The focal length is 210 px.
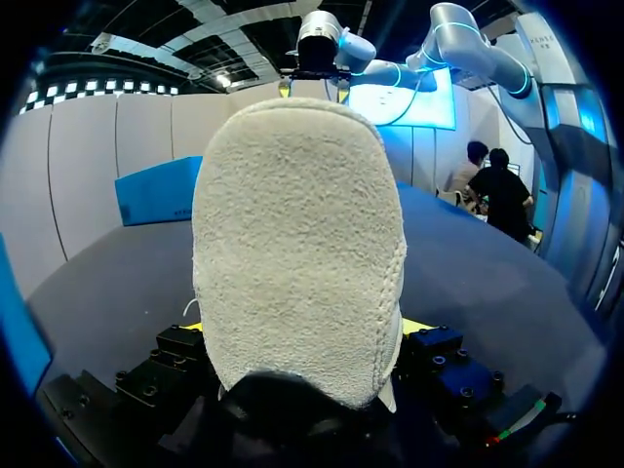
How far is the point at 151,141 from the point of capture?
1677 mm

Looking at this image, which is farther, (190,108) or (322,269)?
(190,108)

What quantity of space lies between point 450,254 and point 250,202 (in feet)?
0.87

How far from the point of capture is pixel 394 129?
1827mm

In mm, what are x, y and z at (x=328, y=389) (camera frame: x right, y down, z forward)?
(5, 42, 46)

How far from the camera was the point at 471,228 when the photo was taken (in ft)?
1.00

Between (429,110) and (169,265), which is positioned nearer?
(169,265)

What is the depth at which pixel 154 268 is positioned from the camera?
0.21m

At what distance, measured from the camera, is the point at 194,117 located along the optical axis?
1.98 meters

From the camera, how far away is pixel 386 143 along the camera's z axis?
76.88 inches

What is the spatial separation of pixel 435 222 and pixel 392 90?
6.075 ft

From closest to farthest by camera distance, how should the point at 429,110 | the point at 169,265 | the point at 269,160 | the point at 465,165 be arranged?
the point at 269,160 → the point at 169,265 → the point at 429,110 → the point at 465,165

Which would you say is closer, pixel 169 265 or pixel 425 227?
pixel 169 265

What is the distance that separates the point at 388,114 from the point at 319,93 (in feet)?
2.77

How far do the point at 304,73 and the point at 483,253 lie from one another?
43.7 cm

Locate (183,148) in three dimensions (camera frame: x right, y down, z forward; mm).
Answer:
(-1572, -1117, 2033)

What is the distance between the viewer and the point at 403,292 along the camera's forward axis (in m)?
0.17

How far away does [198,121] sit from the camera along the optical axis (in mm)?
2045

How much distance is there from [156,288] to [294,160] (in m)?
0.23

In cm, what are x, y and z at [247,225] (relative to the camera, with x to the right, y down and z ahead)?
(-1.5, -0.3, 4.6)

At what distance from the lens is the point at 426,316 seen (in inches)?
5.39

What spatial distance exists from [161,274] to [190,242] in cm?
10.0

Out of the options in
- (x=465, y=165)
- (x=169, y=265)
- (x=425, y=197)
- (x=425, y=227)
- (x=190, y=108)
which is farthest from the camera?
(x=190, y=108)
